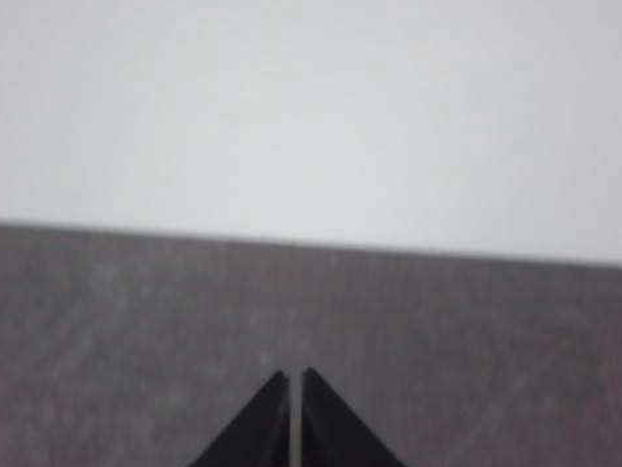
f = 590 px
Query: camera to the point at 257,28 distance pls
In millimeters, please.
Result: 673 millimeters
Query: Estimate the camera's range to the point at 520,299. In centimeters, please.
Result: 65.7 centimeters
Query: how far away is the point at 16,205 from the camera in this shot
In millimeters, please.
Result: 756 millimeters
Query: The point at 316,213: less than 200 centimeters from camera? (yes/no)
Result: yes
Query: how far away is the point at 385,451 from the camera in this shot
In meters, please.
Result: 0.088 meters
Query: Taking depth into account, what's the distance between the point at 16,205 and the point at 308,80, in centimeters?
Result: 40.7 centimeters
